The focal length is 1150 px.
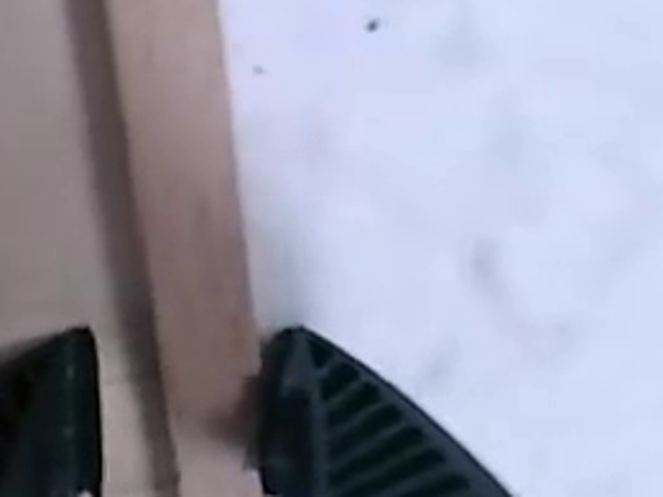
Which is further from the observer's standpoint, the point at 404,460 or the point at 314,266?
the point at 314,266

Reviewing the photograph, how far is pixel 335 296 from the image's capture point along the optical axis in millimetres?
132

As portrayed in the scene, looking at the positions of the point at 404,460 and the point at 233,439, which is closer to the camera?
the point at 404,460

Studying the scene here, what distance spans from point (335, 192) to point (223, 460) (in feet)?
0.109

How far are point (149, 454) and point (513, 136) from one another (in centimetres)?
5.6

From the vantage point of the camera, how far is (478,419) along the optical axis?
14.1 cm

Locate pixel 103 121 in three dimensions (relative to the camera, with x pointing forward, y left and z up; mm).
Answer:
(117, 24, 13)

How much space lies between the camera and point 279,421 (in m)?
0.117

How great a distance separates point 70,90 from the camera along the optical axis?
0.115 m

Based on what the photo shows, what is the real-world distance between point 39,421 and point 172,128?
1.25 inches

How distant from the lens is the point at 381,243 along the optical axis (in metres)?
0.129

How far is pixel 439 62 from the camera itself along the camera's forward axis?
0.119 metres

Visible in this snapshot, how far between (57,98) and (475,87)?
4.3 centimetres

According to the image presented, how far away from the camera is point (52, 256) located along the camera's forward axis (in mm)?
125

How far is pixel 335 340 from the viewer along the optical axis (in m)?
0.134

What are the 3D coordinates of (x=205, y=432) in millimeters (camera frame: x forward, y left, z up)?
(129, 14, -21)

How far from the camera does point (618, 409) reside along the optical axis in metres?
0.142

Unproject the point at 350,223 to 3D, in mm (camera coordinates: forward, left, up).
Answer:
(127, -2, 3)

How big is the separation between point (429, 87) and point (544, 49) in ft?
0.039
